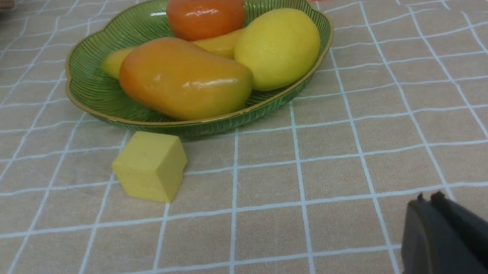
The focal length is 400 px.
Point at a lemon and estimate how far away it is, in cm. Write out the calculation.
Position in the image: (278, 41)
Endpoints: (248, 67), (314, 24)
Size in pixels = √((314 - 248)² + (67 - 24)²) = 79 px
Actual size ≈ 6.9 cm
Depth = focal length · actual size / size in pixels = 400 · 6.9 / 79 = 34.9 cm
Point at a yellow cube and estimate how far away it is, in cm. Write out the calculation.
Position in the image: (149, 162)
Endpoints: (114, 160), (182, 171)
Size in pixels = √((182 - 114)² + (171 - 160)²) = 69 px
Actual size ≈ 4.7 cm
Depth = focal length · actual size / size in pixels = 400 · 4.7 / 69 = 27.2 cm
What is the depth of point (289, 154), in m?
0.31
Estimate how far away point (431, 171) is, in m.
0.28
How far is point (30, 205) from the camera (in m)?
0.30
